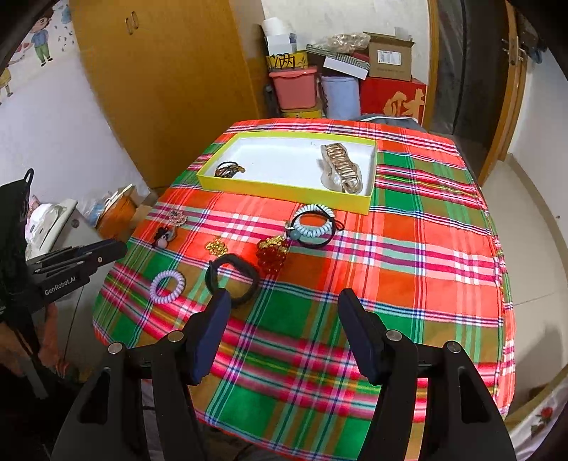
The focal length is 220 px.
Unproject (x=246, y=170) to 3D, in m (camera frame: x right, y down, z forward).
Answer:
(-0.065, -0.121, 0.375)

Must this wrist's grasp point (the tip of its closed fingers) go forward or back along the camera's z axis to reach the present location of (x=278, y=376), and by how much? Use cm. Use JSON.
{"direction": "forward", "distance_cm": 4.7}

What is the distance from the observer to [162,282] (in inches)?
10.31

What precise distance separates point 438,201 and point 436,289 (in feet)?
0.49

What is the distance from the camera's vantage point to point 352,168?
27.0cm

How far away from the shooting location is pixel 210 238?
11.59 inches

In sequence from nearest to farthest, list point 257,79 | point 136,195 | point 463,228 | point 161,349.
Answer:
point 161,349
point 463,228
point 257,79
point 136,195

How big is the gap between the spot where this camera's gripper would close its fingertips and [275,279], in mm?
112

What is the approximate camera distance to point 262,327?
0.21 metres

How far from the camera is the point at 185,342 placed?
71mm

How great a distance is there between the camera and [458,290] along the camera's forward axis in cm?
18.6

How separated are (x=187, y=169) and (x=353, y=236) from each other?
1.205ft

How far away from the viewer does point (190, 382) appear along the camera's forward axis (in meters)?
0.06

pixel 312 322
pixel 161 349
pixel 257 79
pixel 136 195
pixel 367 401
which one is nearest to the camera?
pixel 161 349

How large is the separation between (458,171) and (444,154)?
0.06 m

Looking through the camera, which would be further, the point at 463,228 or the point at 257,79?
the point at 257,79

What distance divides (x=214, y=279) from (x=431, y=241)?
0.894 ft

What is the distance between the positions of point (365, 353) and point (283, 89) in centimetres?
109.0

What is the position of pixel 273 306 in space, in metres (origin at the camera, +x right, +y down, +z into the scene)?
(-0.009, 0.072, 0.221)

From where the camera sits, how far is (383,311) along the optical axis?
0.20 m

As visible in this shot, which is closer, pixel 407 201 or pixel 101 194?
pixel 407 201

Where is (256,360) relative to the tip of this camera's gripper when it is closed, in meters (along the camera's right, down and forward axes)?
(-0.026, 0.083, 0.058)

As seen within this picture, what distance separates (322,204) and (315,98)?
92.3 centimetres

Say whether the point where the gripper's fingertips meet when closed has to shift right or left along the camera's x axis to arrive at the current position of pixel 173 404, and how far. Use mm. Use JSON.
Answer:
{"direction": "left", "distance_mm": 32}

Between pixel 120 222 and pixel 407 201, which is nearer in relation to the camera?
pixel 407 201

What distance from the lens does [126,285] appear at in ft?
0.87

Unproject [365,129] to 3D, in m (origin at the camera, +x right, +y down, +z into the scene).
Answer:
(0.183, -0.238, 0.415)
